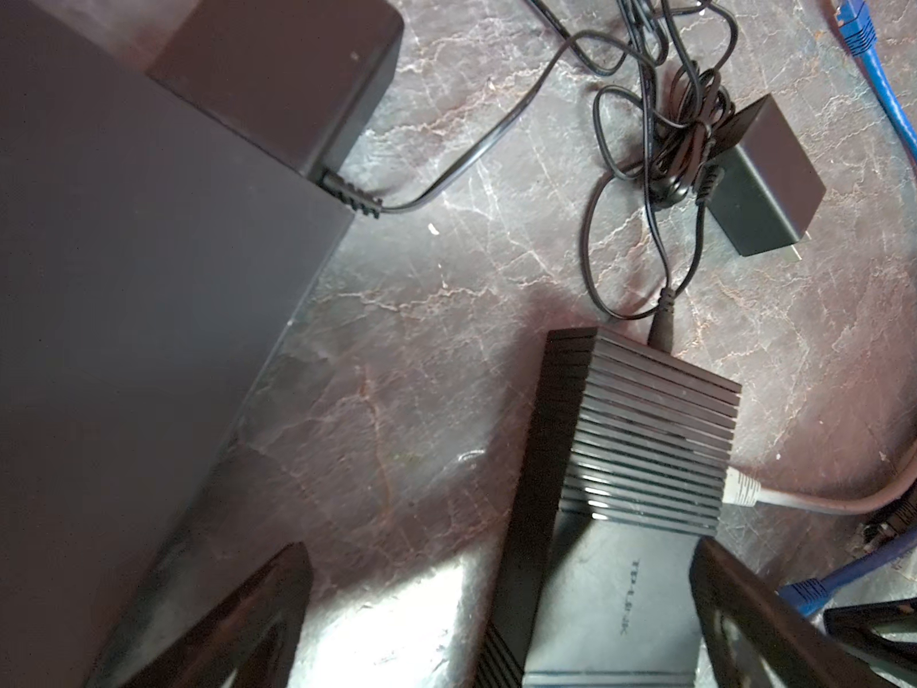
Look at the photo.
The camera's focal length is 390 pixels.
Is the barrel power plug less or more of a hazard to an arm working on the right side of the view than to one on the left? more
If a marble started at the barrel power plug and rolled straight toward the right edge of the photo, would it cross the photo's centre line? no
